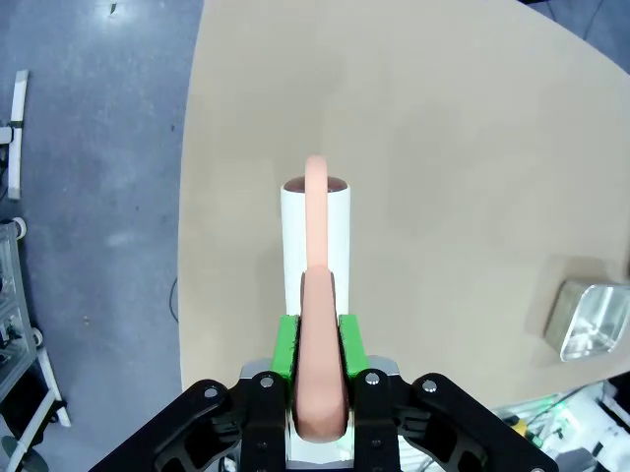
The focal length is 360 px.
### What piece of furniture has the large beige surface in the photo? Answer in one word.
Table

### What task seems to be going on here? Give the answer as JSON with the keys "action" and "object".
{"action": "holding over the table", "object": "pink-handled tool with a white roll"}

### Check whether the distance from the camera to the point at (351, 366) is below 46 mm.
No

### How far is the point at (513, 169) located from the lint roller at (317, 231)? No need to be exact.
Around 332 mm

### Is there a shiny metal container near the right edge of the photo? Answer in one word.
Yes

